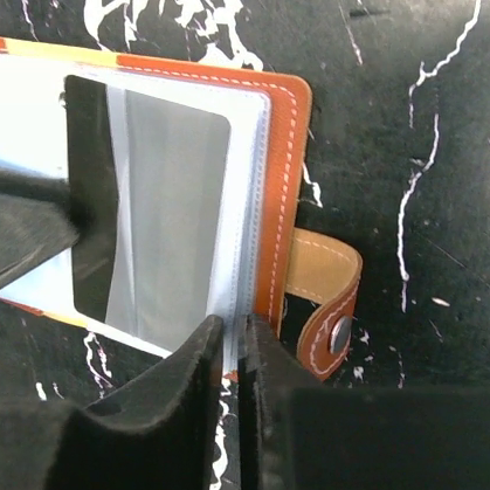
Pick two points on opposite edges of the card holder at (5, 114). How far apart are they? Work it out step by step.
Physical span ≈ 9.7 cm
Edges: (101, 332), (138, 56)
Span in the image = √((138 − 101)² + (332 − 56)²) = 278 px
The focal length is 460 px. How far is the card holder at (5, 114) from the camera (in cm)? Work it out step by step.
Depth = focal length × physical span / span in the image = 460 × 9.7 / 278 = 16.1 cm
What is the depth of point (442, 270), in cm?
12.4
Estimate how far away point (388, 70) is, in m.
0.110
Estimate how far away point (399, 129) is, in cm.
11.4
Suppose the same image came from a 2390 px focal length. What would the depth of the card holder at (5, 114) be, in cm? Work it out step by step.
Depth = focal length × physical span / span in the image = 2390 × 9.7 / 278 = 83.4 cm
